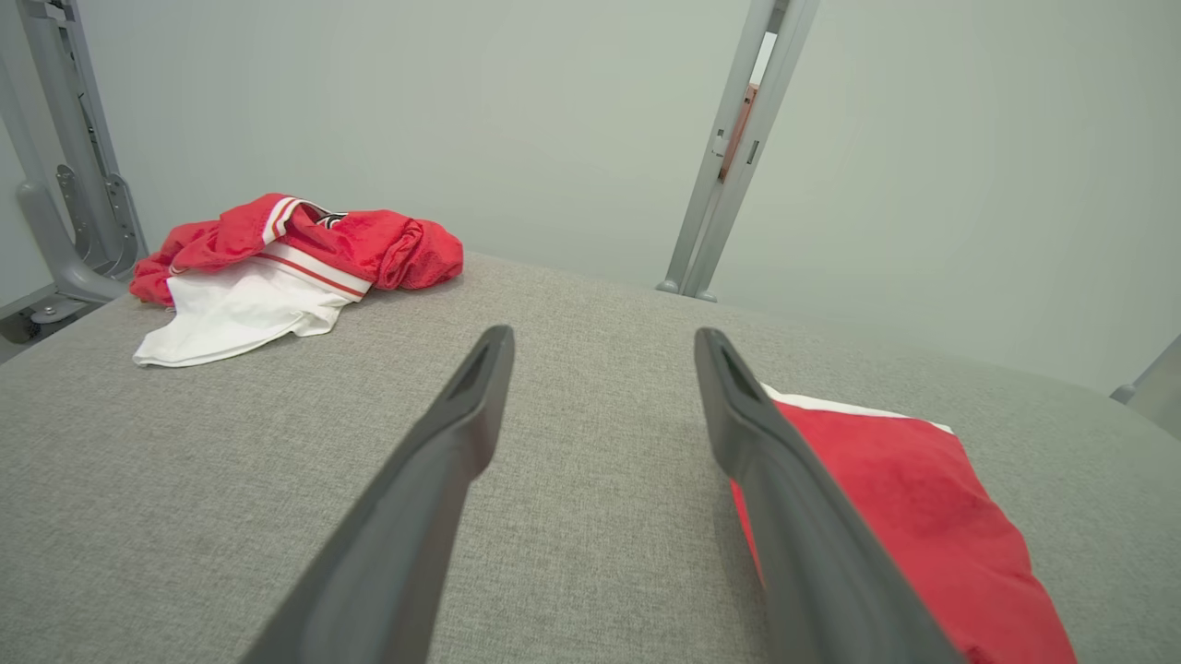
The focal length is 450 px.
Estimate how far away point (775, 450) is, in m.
0.073
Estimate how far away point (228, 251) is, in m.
0.303
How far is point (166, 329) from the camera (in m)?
0.283
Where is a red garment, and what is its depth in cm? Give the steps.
Location: (354, 250)
Opposite edges: (159, 251), (460, 243)
Span in the image = sqrt((460 - 159)^2 + (251 - 243)^2) = 301 px
Physical span ≈ 22.3 cm
Distance from the camera = focal length * physical span / span in the image = 450 * 22.3 / 301 = 33.3 cm
